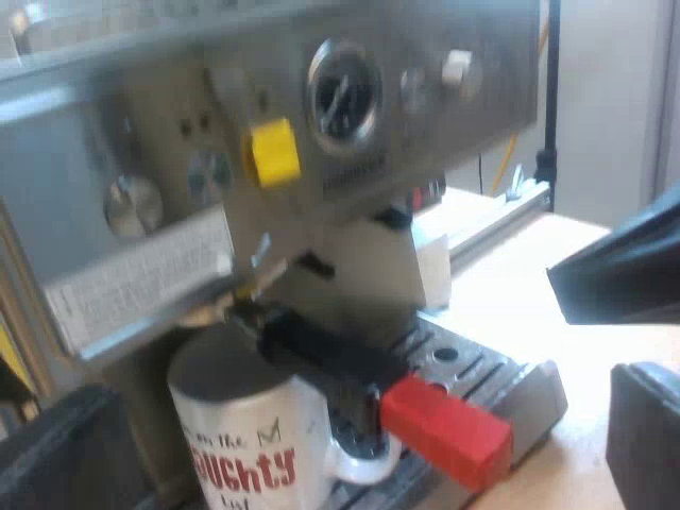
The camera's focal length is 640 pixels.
Camera-to-machine at pixel (159, 96) range? about 8 inches
Give the depth of point (11, 80) relative to the camera. about 7 inches
i need the depth for point (427, 281) about 25 inches
